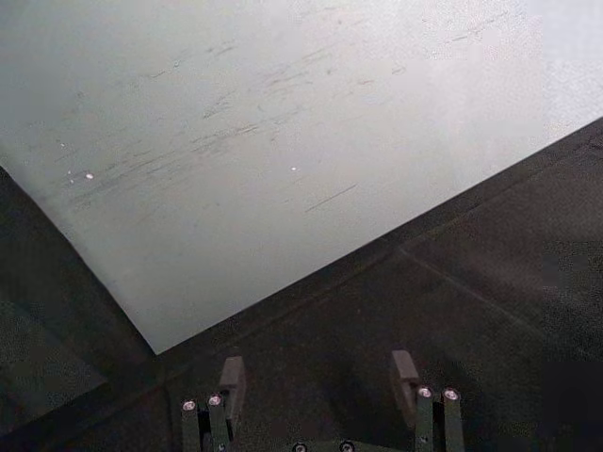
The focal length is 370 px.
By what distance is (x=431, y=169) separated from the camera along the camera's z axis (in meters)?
0.838

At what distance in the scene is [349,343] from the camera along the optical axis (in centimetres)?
33.6

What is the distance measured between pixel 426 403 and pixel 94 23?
2.163 feet

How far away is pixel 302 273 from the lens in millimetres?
809

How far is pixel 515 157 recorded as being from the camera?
0.918 m

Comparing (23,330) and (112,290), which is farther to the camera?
(112,290)

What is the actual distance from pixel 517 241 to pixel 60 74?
664 millimetres

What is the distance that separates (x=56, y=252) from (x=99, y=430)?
33.5 cm

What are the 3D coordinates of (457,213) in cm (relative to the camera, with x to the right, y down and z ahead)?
(18.5, -0.9, 44.3)

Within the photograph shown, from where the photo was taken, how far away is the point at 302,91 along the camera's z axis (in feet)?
2.257

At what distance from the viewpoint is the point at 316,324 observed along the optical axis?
1.213 ft

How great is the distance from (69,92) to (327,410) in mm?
589

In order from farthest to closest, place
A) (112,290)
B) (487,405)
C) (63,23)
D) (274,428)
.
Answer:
1. (112,290)
2. (63,23)
3. (274,428)
4. (487,405)

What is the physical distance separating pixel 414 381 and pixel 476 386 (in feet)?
0.463

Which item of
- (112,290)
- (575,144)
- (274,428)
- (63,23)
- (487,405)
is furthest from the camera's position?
(112,290)

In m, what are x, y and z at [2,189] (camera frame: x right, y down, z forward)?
(-0.442, -0.045, 0.540)

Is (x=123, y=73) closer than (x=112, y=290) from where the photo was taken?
Yes

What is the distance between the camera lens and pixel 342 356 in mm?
327

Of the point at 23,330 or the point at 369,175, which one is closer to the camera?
the point at 23,330

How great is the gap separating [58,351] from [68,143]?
13.19 inches

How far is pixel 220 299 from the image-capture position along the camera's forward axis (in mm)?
764

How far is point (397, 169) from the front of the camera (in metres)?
0.807

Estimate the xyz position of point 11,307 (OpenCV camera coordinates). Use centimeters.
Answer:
(-43.1, 12.9, 54.4)
